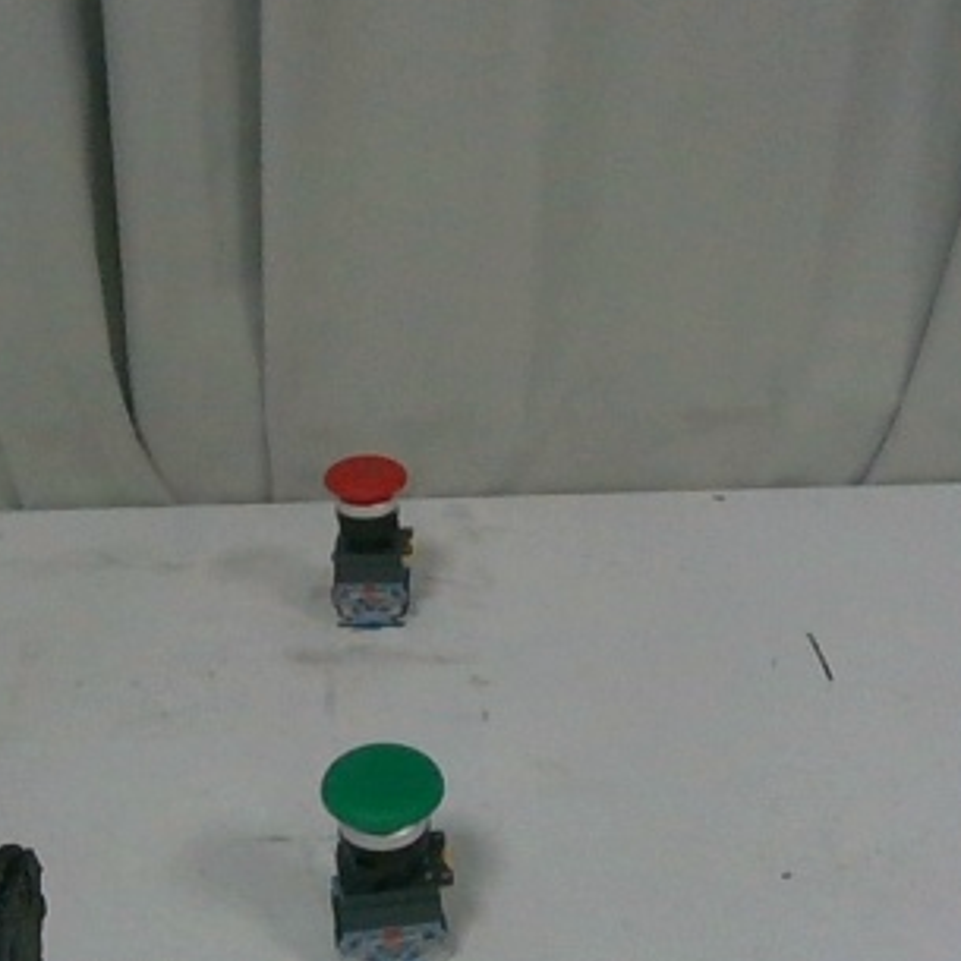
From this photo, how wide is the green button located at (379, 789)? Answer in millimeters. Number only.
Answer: 37
